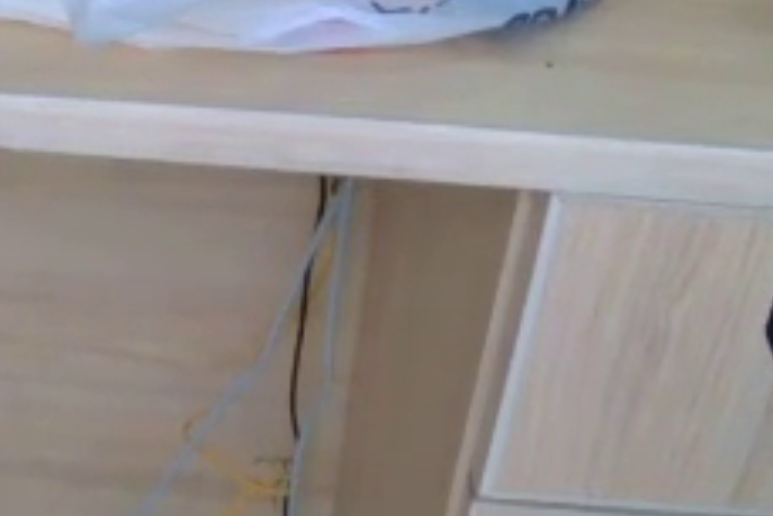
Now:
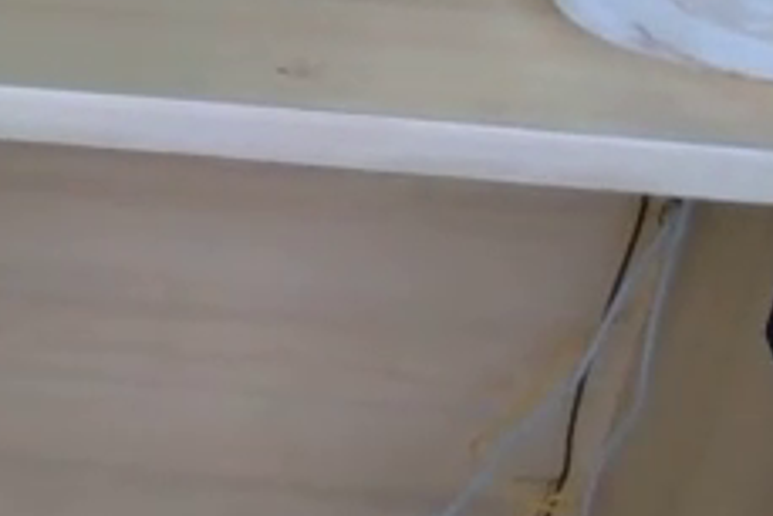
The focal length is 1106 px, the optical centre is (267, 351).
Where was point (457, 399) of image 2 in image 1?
[178, 378]
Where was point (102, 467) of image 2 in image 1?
out of view
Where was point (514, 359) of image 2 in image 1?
[226, 337]
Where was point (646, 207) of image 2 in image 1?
[322, 180]
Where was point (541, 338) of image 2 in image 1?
[248, 316]
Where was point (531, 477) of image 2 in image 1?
[267, 457]
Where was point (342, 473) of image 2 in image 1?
[81, 453]
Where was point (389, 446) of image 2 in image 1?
[121, 426]
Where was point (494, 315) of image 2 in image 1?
[197, 291]
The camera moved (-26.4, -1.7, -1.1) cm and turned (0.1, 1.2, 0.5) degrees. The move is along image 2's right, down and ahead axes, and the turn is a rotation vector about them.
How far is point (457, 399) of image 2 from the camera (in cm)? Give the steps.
In image 1: (178, 378)
Lens distortion: small
Corrected for the turn = (178, 378) rotated by (-0.1, -1.2, -0.5) degrees = (155, 381)
Disparity in x = 155 - 457 = -302 px
Pixels from centre = 155 - 267 = -112 px
Depth = (focal length · move right - pixels from centre · move ahead) / disparity = (1106 · (-26.4) - (-112) · (-1.1)) / (-302) = (-29198.4 - 123.2) / (-302) = -29321.6 / (-302) = 97.1 cm
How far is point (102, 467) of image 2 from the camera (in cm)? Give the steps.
In image 1: out of view, so can't triangulate
Depth by eye ≈ 105.0 cm
